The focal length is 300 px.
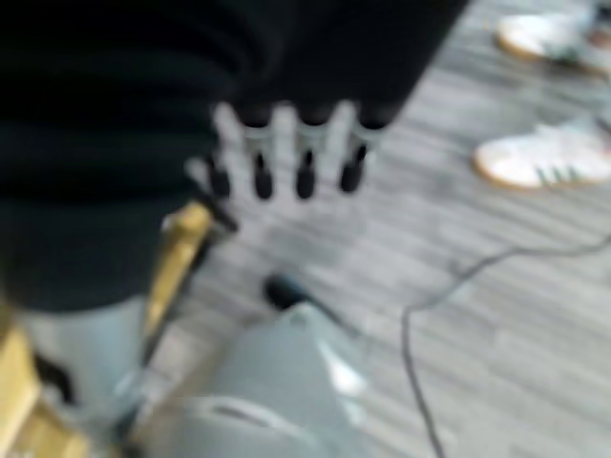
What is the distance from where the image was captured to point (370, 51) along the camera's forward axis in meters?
0.100

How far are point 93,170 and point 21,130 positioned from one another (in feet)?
0.047

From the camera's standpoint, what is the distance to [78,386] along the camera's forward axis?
0.117 m

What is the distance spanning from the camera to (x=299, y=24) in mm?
80

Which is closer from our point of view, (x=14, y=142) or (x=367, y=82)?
(x=14, y=142)

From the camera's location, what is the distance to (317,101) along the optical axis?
123 mm

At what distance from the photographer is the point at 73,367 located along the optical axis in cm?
11.1

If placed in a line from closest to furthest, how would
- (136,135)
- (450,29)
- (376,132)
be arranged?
(136,135), (450,29), (376,132)

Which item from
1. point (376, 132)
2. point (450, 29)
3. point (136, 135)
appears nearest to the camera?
point (136, 135)

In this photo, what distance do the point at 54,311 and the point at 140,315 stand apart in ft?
0.090

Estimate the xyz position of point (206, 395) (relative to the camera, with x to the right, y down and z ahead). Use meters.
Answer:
(-0.034, 0.062, 0.124)

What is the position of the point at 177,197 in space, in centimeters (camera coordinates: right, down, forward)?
(-3.3, -1.3, 8.6)

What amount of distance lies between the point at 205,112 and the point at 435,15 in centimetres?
7.8

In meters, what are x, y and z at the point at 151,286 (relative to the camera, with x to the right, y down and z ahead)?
(-0.052, 0.016, 0.112)

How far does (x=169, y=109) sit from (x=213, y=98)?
0.49 inches

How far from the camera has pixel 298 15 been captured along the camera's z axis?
82 millimetres

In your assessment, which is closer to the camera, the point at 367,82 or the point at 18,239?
the point at 18,239

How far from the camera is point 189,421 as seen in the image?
118 mm

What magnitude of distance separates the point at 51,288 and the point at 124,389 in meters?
0.064

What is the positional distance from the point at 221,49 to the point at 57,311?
9.2cm

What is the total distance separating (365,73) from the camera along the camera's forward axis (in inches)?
4.27

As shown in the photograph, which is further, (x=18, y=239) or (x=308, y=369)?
(x=308, y=369)

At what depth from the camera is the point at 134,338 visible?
11.9 cm
